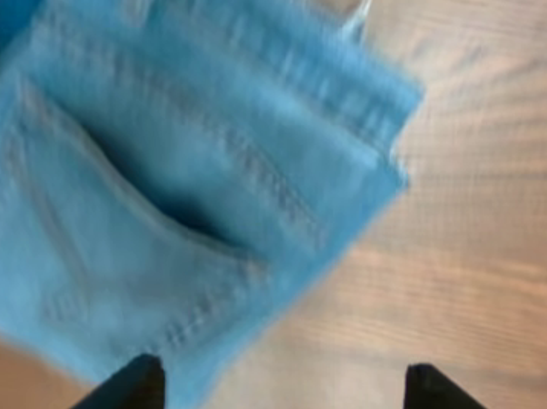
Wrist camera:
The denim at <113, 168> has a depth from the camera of two hundred forty-one millimetres.
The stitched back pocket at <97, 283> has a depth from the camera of two hundred fifty-eight millimetres.
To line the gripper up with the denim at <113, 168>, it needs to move eighty-four millimetres left.
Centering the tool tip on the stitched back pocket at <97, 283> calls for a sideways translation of ninety-nine millimetres left.
